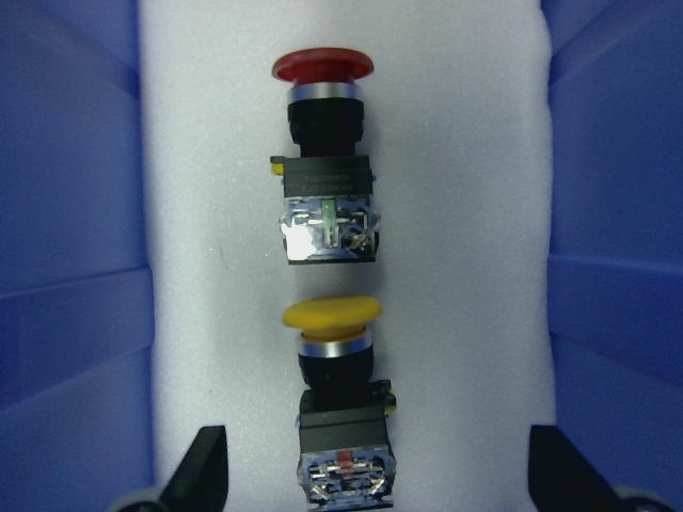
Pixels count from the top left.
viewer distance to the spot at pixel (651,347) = 14.3 cm
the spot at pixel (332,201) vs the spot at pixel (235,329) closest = the spot at pixel (332,201)
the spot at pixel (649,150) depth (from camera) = 14.3 cm
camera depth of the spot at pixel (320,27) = 20.7 cm
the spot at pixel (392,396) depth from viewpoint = 18.8 cm
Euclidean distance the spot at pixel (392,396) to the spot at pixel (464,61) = 14.0 cm
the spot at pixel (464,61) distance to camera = 20.7 cm
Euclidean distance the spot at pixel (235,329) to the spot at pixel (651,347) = 15.3 cm
